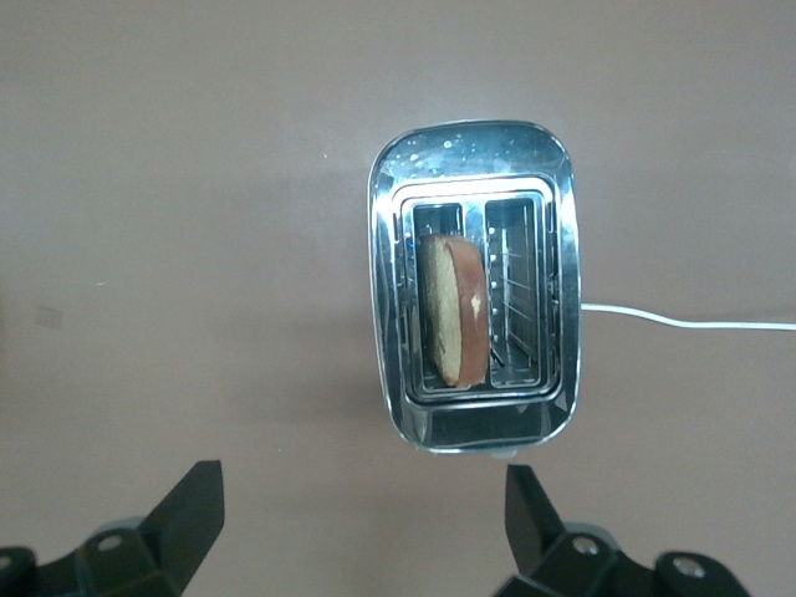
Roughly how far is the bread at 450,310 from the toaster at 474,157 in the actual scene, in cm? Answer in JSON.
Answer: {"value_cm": 11.0}
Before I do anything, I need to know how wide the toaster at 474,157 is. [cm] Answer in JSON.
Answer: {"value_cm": 15.3}
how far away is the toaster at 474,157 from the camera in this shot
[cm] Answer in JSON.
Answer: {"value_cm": 34.0}
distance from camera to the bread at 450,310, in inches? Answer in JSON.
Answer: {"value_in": 12.8}
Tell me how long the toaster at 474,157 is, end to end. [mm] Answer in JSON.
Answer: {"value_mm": 244}
